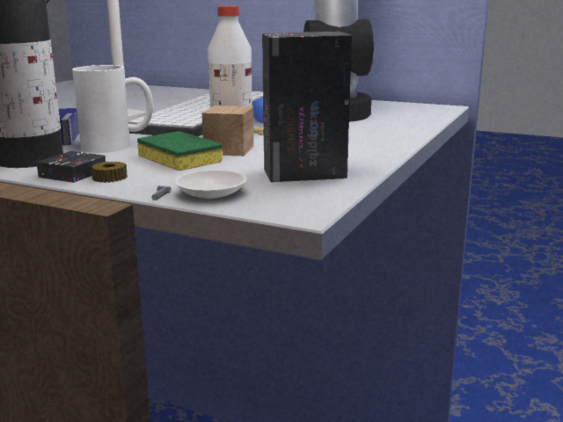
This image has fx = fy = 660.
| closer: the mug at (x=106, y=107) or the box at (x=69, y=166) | The box. |
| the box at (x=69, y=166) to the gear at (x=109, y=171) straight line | 1.9 inches. |
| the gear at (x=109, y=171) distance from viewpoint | 30.2 inches. |
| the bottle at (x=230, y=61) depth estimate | 36.2 inches. |
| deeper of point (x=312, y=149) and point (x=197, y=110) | Point (x=197, y=110). |
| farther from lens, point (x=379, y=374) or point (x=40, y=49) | Point (x=379, y=374). |
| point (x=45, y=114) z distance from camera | 32.7 inches. |
